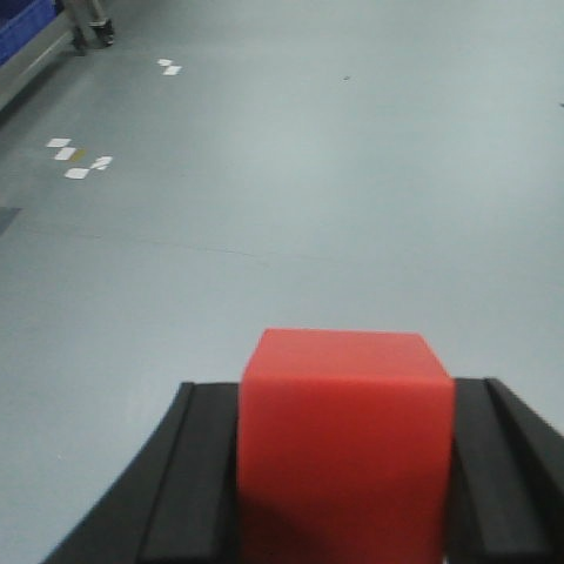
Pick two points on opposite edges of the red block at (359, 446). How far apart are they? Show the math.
True size ~ 3.6 cm
Edge pixels: (237, 446), (450, 446)
Apparent size = 450 - 237 = 213 px
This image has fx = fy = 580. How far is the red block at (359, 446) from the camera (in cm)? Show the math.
Distance = focal length * true size / apparent size = 580 * 3.6 / 213 = 9.8 cm
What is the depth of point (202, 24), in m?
2.44
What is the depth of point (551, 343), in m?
1.18
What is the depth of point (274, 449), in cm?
9.7
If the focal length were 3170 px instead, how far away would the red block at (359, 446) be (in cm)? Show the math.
Distance = focal length * true size / apparent size = 3170 * 3.6 / 213 = 53.6 cm
